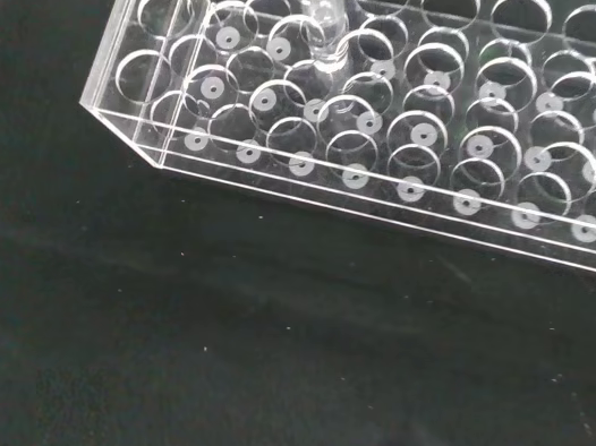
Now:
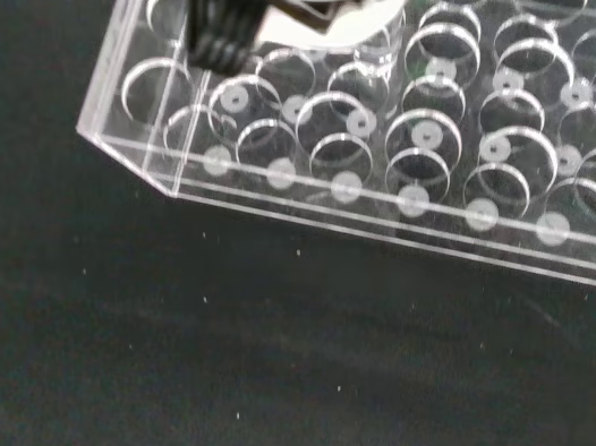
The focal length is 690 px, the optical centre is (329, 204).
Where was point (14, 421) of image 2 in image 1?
[20, 348]
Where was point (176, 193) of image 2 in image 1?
[162, 165]
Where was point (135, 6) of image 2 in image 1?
[128, 8]
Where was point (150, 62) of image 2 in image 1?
[140, 53]
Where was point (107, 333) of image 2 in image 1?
[100, 278]
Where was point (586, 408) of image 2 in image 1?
[489, 348]
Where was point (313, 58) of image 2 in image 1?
[279, 58]
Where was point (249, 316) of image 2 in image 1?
[218, 268]
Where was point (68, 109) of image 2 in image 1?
[75, 94]
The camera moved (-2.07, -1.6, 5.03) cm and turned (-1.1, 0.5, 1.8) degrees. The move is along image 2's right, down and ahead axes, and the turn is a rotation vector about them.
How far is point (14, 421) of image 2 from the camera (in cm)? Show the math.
Match in image 1: (20, 348)
Lens distortion: small
Corrected for the turn = (20, 348) rotated by (1.1, -0.5, -1.8) degrees = (18, 344)
Parallax in y = 344 − 421 = -77 px
Pixels from centre = 344 − 204 = 140 px
Depth = (focal length × move down − pixels from centre × move ahead) / parallax = (690 × (-1.6) − 140 × 5.03) / (-77) = (-1104 − 704.2) / (-77) = -1808.2 / (-77) = 23.5 cm
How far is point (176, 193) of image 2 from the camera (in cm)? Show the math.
Match in image 1: (162, 165)
Lens distortion: small
Corrected for the turn = (162, 165) rotated by (1.1, -0.5, -1.8) degrees = (154, 157)
Parallax in y = 157 − 193 = -36 px
Pixels from centre = 157 − 204 = -47 px
Depth = (focal length × move down − pixels from centre × move ahead) / parallax = (690 × (-1.6) − (-47) × 5.03) / (-36) = (-1104 − (-236.41)) / (-36) = -867.59 / (-36) = 24.1 cm
